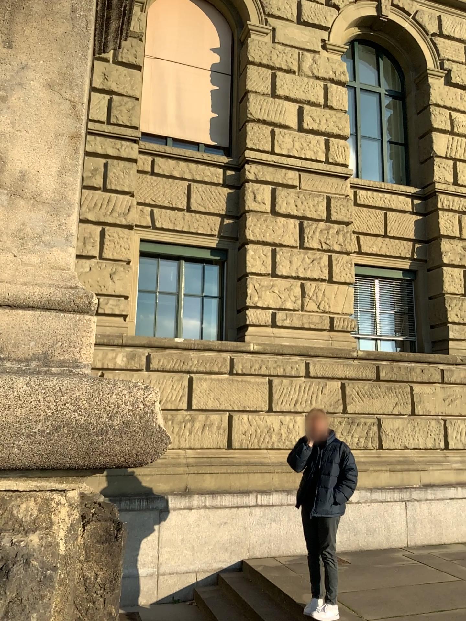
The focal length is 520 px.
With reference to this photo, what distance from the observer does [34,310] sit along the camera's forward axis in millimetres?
980

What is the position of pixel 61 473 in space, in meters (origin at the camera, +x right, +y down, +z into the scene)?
(-0.30, 0.30, 0.92)

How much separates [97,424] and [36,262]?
38cm

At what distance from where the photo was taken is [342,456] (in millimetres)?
4836

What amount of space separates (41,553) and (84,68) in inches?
38.2

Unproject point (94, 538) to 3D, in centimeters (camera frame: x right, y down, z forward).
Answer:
(-25, 43, 95)

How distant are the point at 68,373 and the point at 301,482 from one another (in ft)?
14.7

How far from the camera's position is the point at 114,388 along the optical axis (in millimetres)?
839

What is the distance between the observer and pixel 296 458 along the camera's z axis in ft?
16.4

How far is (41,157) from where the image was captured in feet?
3.49

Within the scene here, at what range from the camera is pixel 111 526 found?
3.23 feet

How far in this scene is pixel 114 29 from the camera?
150 cm

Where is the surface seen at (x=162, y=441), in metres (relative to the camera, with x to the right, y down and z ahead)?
(-0.11, 0.23, 0.85)

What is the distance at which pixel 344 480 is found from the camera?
4785 mm

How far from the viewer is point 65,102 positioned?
1097 millimetres
